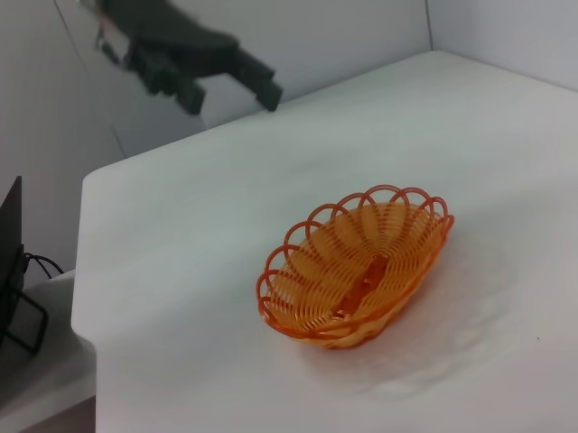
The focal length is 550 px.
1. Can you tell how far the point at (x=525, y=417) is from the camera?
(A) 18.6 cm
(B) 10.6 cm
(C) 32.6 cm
(C) 32.6 cm
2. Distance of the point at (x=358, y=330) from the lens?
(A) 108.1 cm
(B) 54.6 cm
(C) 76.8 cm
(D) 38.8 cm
(D) 38.8 cm
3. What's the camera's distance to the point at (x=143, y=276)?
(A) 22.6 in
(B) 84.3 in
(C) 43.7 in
(A) 22.6 in
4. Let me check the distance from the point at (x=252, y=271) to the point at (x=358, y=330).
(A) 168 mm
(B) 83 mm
(A) 168 mm
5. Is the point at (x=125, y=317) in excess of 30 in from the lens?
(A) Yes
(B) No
(B) No
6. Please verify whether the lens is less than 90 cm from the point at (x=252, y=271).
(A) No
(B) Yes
(B) Yes
